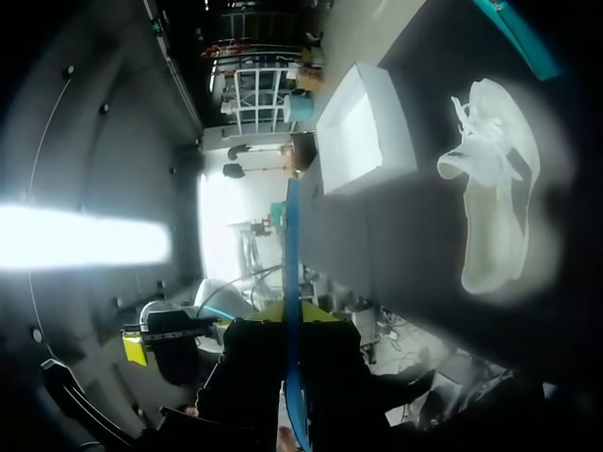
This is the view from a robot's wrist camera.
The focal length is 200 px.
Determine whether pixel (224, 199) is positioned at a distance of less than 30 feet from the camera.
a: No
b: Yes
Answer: b: Yes
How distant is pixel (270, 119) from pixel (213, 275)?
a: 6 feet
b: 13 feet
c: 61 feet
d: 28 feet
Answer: b: 13 feet
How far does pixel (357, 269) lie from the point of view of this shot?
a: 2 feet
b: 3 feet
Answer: a: 2 feet
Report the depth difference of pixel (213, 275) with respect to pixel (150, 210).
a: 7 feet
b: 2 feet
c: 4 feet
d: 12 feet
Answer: c: 4 feet
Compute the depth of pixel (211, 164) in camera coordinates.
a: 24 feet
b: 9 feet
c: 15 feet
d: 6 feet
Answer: c: 15 feet
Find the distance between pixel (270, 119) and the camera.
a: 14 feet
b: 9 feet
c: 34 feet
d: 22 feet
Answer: a: 14 feet
